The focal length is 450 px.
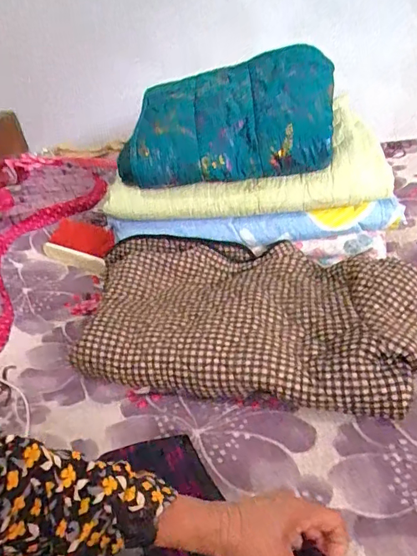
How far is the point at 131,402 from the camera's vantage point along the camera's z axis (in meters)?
0.620

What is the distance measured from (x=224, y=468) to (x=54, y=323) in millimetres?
418

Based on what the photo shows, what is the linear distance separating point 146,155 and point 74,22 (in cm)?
22.6

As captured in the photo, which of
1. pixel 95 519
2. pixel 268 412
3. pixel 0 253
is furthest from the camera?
pixel 0 253

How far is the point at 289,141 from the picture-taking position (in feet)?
2.192

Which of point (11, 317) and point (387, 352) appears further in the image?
point (11, 317)

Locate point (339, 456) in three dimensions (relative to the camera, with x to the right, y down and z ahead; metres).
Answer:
(0.148, 0.202, 0.505)

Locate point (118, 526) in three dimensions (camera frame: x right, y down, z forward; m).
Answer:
(-0.064, 0.175, 0.315)

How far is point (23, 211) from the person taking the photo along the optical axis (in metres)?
1.027

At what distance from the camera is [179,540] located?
347mm

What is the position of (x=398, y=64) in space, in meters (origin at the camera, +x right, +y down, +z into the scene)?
(0.508, -0.569, 1.190)

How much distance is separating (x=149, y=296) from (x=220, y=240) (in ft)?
0.517

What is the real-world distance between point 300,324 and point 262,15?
2.502 feet

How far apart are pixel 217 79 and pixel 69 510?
2.321 feet

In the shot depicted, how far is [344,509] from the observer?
1.506 ft

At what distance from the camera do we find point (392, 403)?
496 millimetres

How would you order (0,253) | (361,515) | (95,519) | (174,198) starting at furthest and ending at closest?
(0,253) > (174,198) > (361,515) > (95,519)

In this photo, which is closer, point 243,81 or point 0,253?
point 243,81

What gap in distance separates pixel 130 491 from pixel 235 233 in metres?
0.503

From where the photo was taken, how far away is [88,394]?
0.636 meters

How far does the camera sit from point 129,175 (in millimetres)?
749

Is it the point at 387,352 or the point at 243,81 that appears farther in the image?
the point at 243,81

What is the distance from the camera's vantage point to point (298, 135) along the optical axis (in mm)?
668
